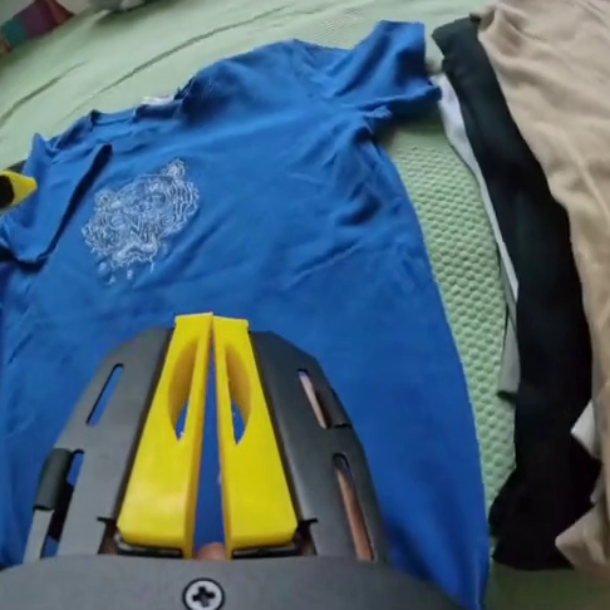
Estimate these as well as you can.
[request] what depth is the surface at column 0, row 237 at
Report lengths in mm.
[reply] 285
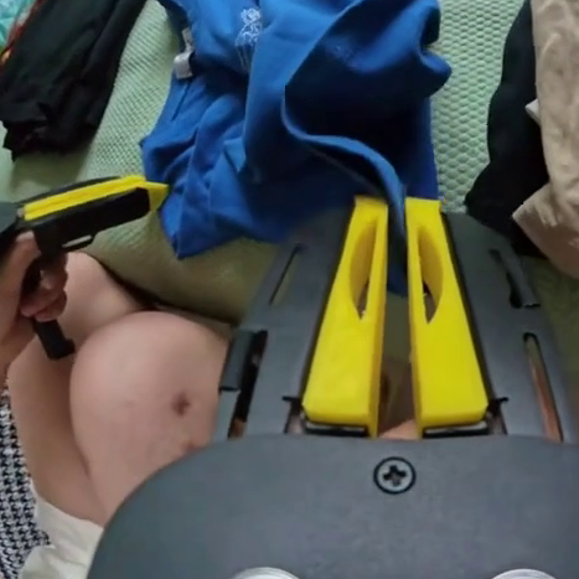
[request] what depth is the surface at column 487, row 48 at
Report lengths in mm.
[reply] 176
